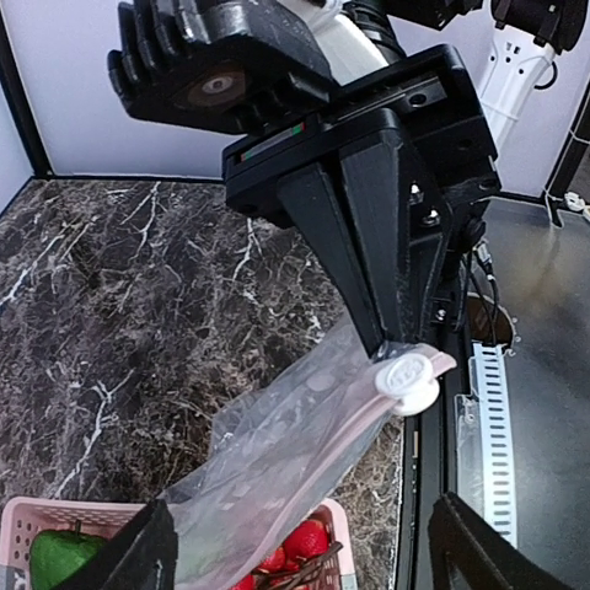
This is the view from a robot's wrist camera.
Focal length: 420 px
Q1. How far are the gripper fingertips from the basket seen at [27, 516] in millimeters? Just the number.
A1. 347

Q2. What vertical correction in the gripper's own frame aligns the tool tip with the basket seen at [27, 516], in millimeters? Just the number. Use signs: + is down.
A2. 214

